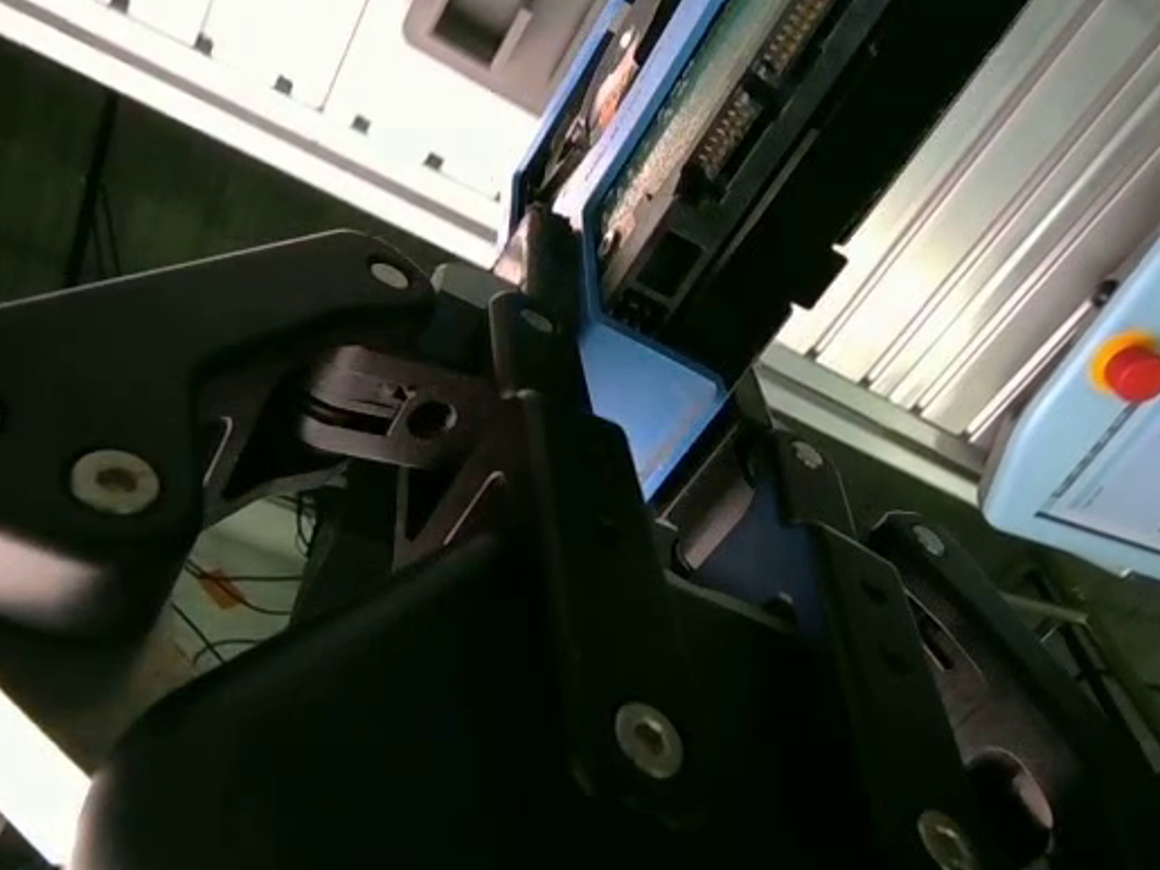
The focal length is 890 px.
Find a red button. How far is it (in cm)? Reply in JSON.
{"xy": [1136, 370], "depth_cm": 45.1}
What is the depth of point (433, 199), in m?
0.458
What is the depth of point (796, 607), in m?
0.098
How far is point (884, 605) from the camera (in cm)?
9.6
